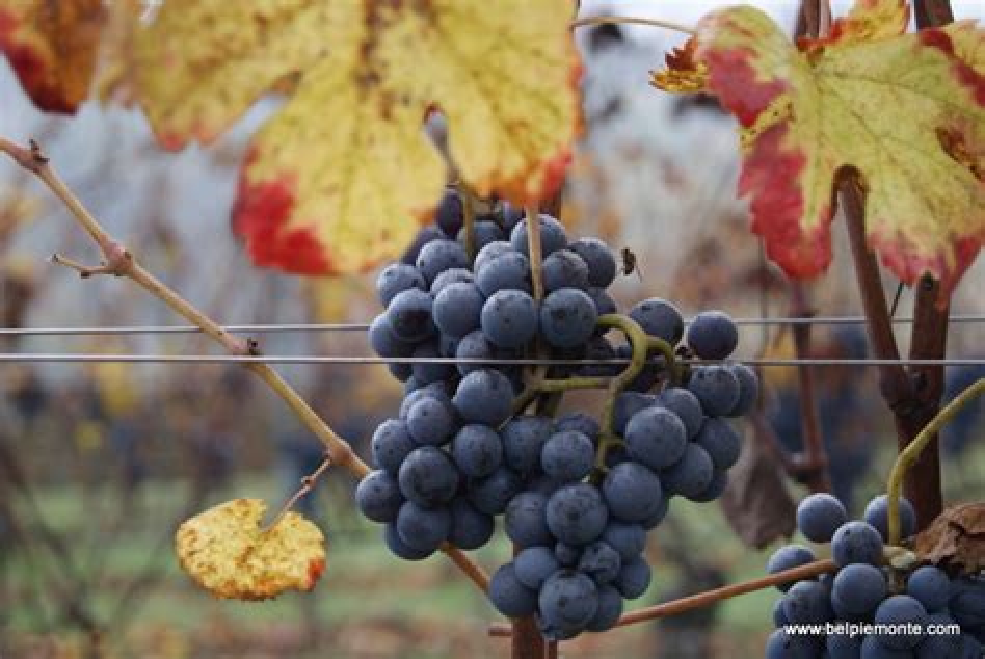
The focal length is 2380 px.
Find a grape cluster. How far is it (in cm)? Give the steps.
Position in the image: (543, 456)
Edge pixels: (431, 227), (639, 593)
Size in pixels = sqrt((639 - 431)^2 + (593 - 227)^2) = 421 px
True size ≈ 10.3 cm
Distance = focal length * true size / size in pixels = 2380 * 10.3 / 421 = 58.2 cm
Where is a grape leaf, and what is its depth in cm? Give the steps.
Position in the image: (250, 551)
Edge pixels: (175, 543), (323, 560)
Size in pixels = sqrt((323 - 175)^2 + (560 - 543)^2) = 149 px
True size ≈ 4.1 cm
Distance = focal length * true size / size in pixels = 2380 * 4.1 / 149 = 65.5 cm
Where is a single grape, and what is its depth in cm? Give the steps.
Position in the image: (655, 437)
Edge pixels: (630, 418), (682, 456)
Size in pixels = sqrt((682 - 630)^2 + (456 - 418)^2) = 64 px
True size ≈ 1.5 cm
Distance = focal length * true size / size in pixels = 2380 * 1.5 / 64 = 55.8 cm
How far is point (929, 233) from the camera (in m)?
0.546
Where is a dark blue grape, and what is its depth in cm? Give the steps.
Position in the image: (576, 514)
Edge pixels: (560, 489), (593, 539)
Size in pixels = sqrt((593 - 560)^2 + (539 - 489)^2) = 60 px
True size ≈ 1.4 cm
Distance = focal length * true size / size in pixels = 2380 * 1.4 / 60 = 55.5 cm
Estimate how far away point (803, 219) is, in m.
0.537
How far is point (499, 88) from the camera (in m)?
0.484
